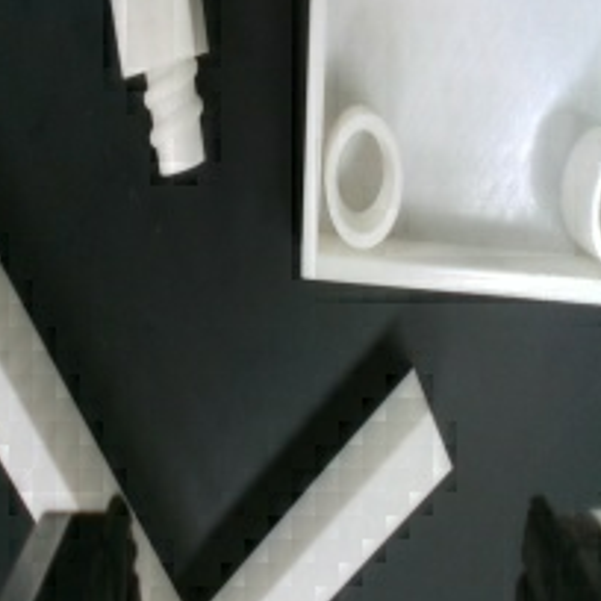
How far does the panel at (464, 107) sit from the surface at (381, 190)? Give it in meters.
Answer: My estimate is 0.045 m.
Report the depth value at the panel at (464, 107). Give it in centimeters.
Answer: It's 22.1 cm away.
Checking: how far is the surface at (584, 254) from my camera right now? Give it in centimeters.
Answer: It's roughly 22.7 cm from the lens.
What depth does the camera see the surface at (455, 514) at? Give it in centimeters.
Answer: Approximately 26.0 cm.
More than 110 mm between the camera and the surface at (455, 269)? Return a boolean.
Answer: true
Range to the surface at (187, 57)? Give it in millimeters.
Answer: 194 mm, roughly.
